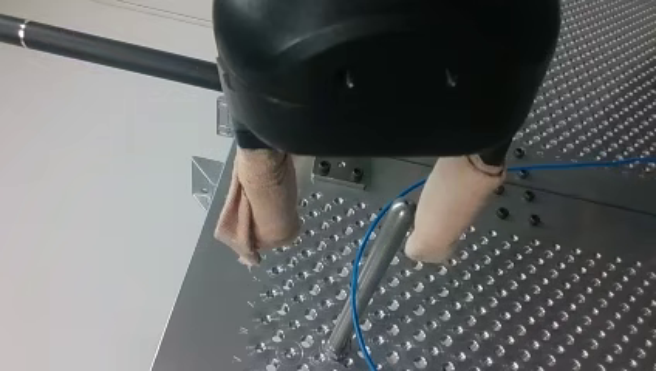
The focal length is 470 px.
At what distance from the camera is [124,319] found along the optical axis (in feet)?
3.32

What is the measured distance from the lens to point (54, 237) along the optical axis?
3.636 ft

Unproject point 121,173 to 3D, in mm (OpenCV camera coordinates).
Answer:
(-560, -69, 1247)

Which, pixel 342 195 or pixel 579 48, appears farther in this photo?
pixel 579 48

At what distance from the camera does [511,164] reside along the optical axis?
1.582 feet

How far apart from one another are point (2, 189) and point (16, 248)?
0.18m

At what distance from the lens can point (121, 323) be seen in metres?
1.01

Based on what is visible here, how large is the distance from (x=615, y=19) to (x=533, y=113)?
1.234 ft

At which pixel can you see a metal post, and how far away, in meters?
(369, 279), 0.243 meters

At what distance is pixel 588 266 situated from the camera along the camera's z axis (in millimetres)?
417

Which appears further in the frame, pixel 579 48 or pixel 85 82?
pixel 85 82

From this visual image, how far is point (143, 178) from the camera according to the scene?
1.25 meters

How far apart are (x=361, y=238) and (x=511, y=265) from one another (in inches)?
5.17

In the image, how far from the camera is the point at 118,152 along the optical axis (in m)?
1.29

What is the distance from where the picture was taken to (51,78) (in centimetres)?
141.1

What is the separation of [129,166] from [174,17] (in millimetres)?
678

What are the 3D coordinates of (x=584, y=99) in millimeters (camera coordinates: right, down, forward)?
(315, -127, 594)
